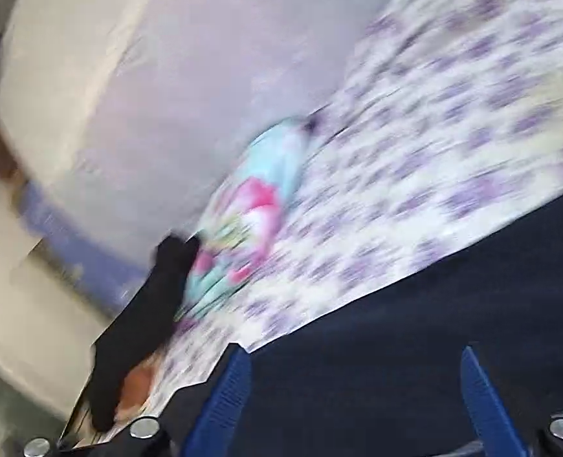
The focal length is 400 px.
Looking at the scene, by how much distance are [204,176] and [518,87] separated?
929mm

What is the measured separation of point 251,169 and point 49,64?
0.844m

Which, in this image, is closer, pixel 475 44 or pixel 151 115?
pixel 475 44

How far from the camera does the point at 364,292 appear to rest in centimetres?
37.8

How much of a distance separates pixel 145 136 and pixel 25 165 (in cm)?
69.4

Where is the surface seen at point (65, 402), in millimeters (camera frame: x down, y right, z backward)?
(811, -1101, -1622)

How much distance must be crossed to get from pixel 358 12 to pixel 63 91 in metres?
0.955

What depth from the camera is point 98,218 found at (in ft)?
4.516

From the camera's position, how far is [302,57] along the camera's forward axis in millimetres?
859

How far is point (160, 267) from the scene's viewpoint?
0.906 m

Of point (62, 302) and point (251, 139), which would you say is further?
point (62, 302)

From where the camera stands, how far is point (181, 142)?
1104 millimetres

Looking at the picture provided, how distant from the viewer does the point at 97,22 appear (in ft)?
3.125

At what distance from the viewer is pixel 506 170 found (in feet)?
0.987

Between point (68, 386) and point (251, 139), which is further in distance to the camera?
point (68, 386)

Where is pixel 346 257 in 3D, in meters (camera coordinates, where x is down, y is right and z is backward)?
(0.035, 0.077, -0.469)

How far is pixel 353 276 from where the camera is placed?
423mm

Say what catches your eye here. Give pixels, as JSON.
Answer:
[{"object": "pants", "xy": [517, 312]}]
